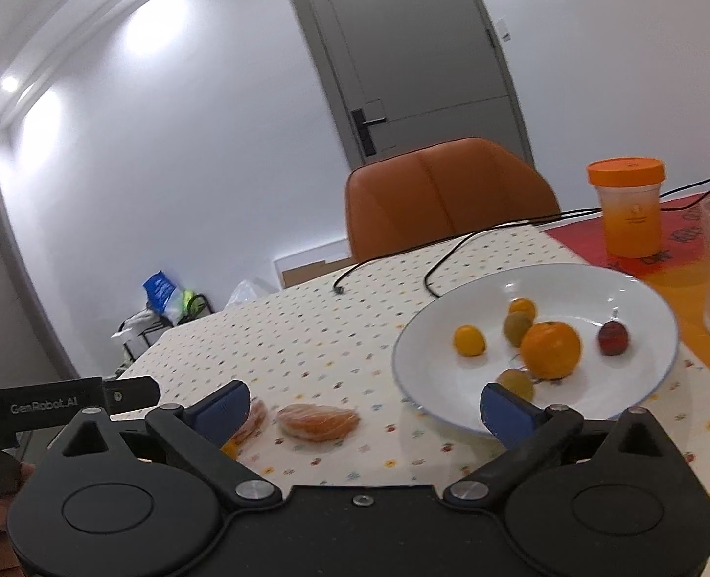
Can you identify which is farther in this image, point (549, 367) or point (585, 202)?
point (585, 202)

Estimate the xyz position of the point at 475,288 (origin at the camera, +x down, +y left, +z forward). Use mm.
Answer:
(0, -108, 318)

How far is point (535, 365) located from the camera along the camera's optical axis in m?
0.215

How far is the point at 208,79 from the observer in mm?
1529

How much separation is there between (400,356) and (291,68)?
1.697m

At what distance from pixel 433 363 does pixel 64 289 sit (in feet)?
9.126

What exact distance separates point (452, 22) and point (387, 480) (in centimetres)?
185.3

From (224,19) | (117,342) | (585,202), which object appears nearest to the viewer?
(585,202)

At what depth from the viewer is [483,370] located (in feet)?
0.834

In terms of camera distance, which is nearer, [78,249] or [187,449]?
[187,449]

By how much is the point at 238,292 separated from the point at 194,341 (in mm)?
1252

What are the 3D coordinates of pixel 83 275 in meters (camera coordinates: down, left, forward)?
(-0.102, 1.826, 1.970)

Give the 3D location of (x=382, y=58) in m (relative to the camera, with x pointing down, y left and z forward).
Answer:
(-1.066, -0.120, 1.458)

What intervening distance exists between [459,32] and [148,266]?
6.856 feet

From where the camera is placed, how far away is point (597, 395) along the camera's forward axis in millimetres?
187

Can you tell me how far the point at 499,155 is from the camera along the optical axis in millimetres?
718

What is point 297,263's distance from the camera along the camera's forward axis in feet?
5.943

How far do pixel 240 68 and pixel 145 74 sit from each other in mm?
593

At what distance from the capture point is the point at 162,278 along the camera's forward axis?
1.857 m

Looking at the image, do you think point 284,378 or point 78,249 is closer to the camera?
point 284,378

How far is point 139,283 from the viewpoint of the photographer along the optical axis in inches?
77.06

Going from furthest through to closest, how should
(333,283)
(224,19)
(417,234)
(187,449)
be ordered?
(224,19)
(417,234)
(333,283)
(187,449)

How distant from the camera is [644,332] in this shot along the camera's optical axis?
194mm
